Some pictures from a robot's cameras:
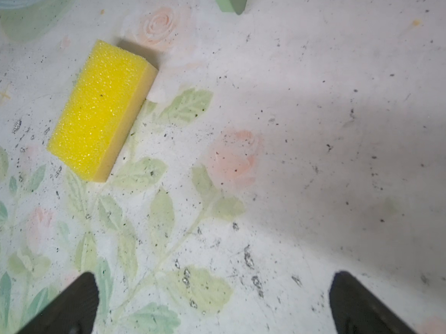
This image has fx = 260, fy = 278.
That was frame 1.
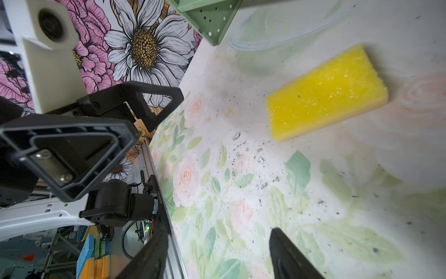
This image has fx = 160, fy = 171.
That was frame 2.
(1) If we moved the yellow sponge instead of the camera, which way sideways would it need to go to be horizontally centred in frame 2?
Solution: left
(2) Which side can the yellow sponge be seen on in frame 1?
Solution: left
